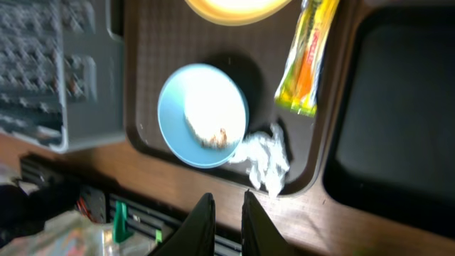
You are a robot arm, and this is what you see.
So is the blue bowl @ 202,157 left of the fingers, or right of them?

Left

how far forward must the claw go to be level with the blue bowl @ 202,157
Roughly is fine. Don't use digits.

Eighteen centimetres

